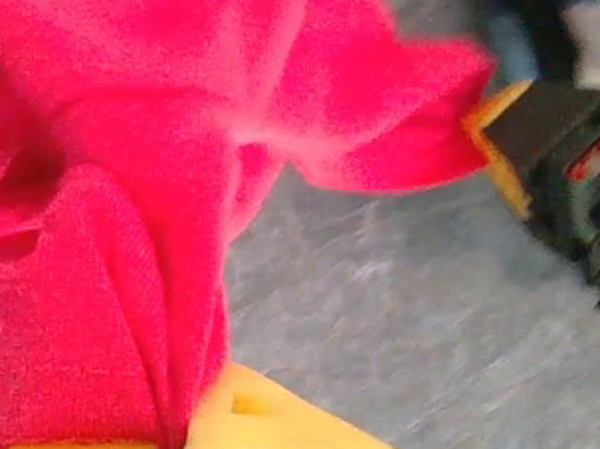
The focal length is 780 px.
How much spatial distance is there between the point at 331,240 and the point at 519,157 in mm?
93

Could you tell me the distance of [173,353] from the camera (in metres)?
0.088

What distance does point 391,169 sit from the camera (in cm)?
38.3

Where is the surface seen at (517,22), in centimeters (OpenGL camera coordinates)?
(11.3, 10.6, -42.2)

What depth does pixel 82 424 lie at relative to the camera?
0.255ft

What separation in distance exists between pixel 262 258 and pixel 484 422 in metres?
0.203

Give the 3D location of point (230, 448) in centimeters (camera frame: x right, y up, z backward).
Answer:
(-0.7, -2.1, -7.6)

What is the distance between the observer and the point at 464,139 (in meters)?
0.394

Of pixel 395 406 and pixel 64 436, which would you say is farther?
pixel 395 406

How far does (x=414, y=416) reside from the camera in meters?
0.443

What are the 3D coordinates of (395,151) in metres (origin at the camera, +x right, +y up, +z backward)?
(0.044, 0.035, -0.379)

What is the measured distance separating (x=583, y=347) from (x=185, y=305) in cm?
51.0

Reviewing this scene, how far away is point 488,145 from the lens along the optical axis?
37.2 centimetres

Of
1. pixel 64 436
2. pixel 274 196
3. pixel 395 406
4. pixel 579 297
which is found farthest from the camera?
pixel 579 297

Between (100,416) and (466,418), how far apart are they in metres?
0.418

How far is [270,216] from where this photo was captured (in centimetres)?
35.7

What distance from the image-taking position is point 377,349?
1.365 ft

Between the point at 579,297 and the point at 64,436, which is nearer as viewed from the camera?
the point at 64,436

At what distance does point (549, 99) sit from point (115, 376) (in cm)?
32.0

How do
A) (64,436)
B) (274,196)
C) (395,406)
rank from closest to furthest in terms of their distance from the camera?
(64,436) → (274,196) → (395,406)

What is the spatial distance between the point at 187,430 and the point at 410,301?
1.177ft

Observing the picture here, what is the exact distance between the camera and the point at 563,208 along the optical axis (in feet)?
1.114
